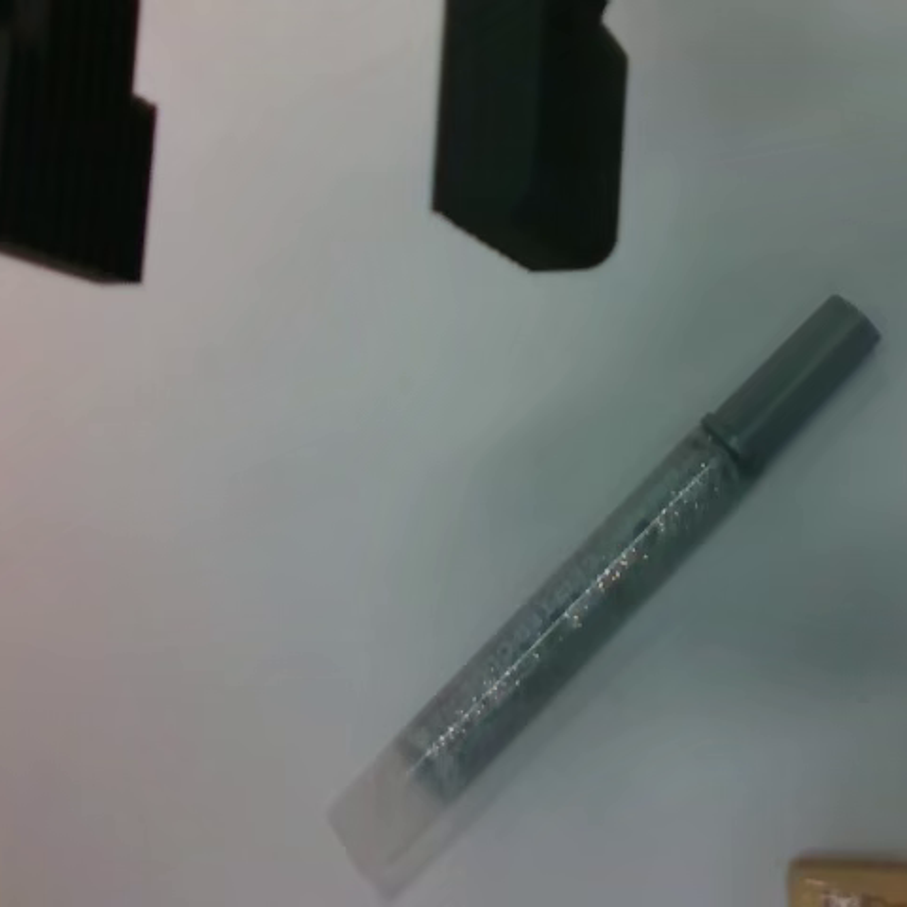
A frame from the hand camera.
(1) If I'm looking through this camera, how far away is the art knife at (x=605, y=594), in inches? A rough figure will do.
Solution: The art knife at (x=605, y=594) sits about 8 in away.
